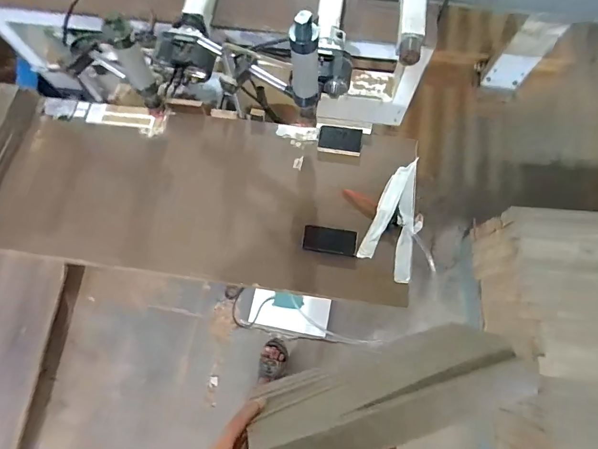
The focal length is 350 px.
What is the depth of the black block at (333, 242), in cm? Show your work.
Edges: (303, 237), (356, 244)
Real size ≈ 10.9 cm
Size in pixels = √((356 - 303)² + (244 - 237)²) = 53 px
Depth = focal length · real size / size in pixels = 350 · 10.9 / 53 = 72.0 cm
